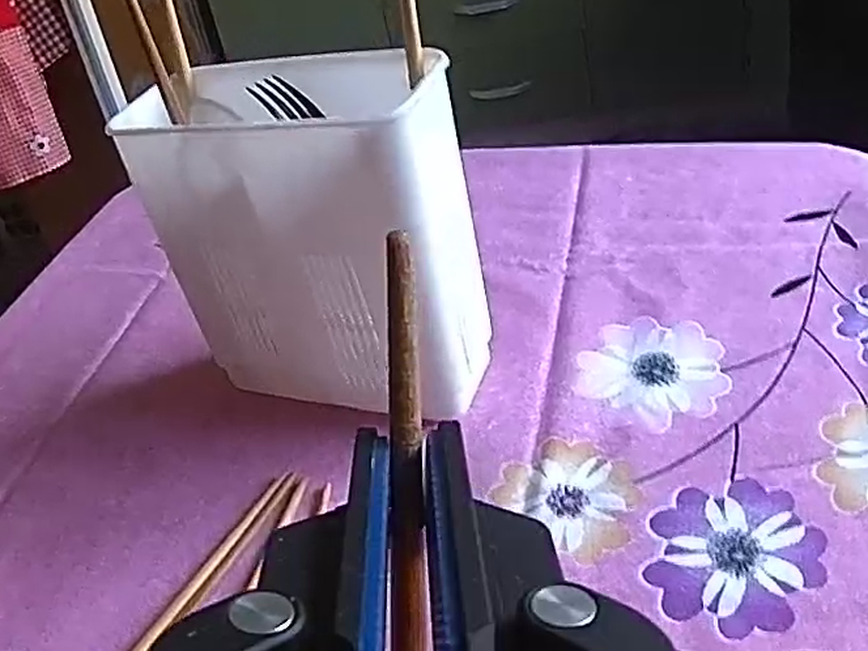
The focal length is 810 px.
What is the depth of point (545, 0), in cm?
180.0
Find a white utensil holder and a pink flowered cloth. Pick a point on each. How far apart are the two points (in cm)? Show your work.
White utensil holder: at (272, 216), depth ≈ 32.2 cm
Pink flowered cloth: at (730, 392), depth ≈ 34.0 cm
Difference in the image plane ≈ 21.6 cm
Depth difference = 34.0 − 32.2 = 1.8 cm
Total distance = √(difference in the image plane² + depth difference²) = √(21.6² + 1.8²) = 21.7 cm
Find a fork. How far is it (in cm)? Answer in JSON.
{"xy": [280, 97], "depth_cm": 34.7}
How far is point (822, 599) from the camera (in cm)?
24.6
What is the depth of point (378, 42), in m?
1.886
